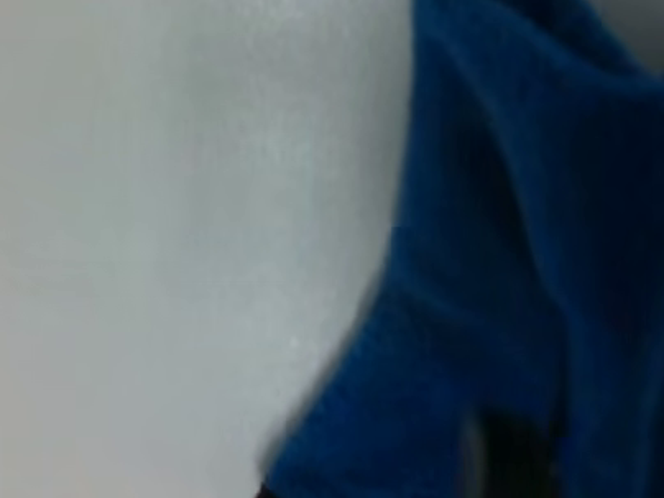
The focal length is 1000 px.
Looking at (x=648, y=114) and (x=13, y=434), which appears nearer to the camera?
(x=648, y=114)

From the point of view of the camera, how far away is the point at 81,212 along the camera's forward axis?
169mm

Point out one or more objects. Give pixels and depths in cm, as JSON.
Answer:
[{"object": "rag", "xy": [582, 283], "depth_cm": 16.1}]

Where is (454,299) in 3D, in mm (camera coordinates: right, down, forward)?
(20, 9, 170)

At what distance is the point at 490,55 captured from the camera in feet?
0.487

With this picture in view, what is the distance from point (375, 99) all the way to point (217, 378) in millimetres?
61

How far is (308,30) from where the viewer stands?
0.508ft

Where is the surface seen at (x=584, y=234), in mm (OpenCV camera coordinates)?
(39, -2, 158)

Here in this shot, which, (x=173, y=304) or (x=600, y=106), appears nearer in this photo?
(x=600, y=106)

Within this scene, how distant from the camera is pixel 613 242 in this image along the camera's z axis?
159mm

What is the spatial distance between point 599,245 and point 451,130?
29mm

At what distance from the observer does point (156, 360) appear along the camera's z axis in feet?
0.603

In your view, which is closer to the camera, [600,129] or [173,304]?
[600,129]

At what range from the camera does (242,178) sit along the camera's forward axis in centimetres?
16.7

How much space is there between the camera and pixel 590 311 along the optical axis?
0.536ft

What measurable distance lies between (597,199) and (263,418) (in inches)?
2.93

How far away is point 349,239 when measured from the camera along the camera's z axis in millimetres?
172

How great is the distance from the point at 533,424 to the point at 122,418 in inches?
2.97
